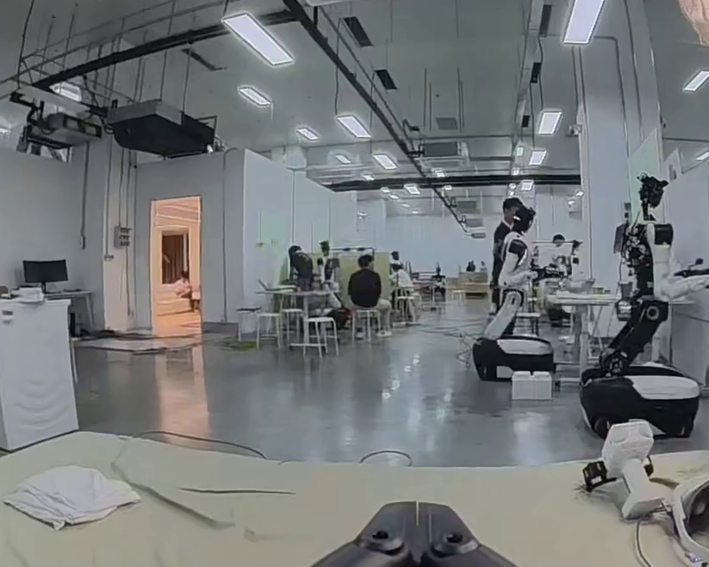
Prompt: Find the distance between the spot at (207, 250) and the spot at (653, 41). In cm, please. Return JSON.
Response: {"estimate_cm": 777.3}

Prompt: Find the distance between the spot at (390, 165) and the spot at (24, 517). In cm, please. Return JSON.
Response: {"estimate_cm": 757.5}

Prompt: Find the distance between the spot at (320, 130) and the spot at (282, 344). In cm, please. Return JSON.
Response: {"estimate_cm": 373.3}

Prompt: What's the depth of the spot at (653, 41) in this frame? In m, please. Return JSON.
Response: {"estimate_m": 5.952}

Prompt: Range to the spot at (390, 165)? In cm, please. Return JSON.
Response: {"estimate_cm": 788.5}

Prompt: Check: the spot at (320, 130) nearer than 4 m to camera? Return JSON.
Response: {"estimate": false}

